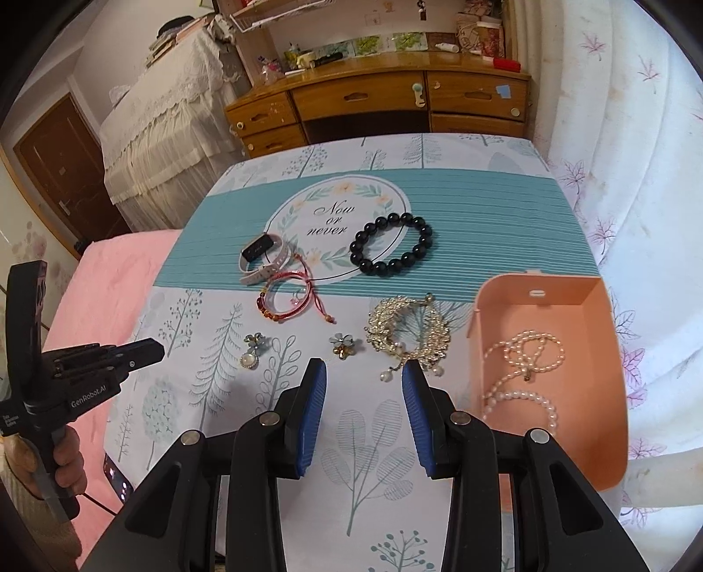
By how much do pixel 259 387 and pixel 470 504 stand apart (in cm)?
24.0

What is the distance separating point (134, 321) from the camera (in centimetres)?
54.4

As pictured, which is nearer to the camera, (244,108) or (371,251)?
(371,251)

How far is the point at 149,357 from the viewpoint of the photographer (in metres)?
0.176

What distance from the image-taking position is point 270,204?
398 mm

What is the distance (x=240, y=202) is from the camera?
430 mm

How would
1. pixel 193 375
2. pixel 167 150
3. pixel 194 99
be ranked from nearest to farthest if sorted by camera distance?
pixel 193 375, pixel 194 99, pixel 167 150

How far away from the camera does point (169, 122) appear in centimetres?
85.4

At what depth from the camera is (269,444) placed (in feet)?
0.220

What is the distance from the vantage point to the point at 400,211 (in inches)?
12.78

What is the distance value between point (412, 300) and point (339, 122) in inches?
36.66

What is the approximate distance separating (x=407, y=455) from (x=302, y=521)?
4.35 inches

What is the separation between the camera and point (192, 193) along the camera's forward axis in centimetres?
120.5

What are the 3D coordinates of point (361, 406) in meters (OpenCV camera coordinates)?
(-0.001, 0.088, 0.214)

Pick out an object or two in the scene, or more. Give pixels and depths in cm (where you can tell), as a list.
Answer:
- phone [117,477]
- black bead bracelet [390,248]
- wooden dresser [387,106]: 76.2 cm
- gold leaf bracelet [408,331]
- pearl necklace [524,373]
- white smart band [262,259]

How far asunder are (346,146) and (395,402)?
0.455m

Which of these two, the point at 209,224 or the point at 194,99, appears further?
the point at 194,99

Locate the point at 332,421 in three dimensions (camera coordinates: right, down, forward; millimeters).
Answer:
(-26, 102, 212)
